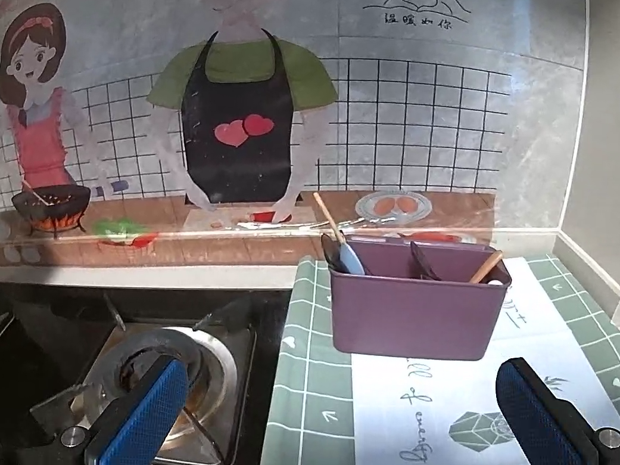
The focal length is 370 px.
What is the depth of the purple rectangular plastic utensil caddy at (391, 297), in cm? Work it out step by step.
Physical size ≈ 18.0 cm
Edge pixels: (331, 293), (501, 305)
Size in pixels = sqrt((501 - 331)^2 + (305 - 293)^2) = 170 px
Depth = focal length * physical size / size in pixels = 370 * 18.0 / 170 = 39.2 cm
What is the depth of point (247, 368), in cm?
37.3
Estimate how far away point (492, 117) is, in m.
0.491
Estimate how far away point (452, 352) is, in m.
0.391
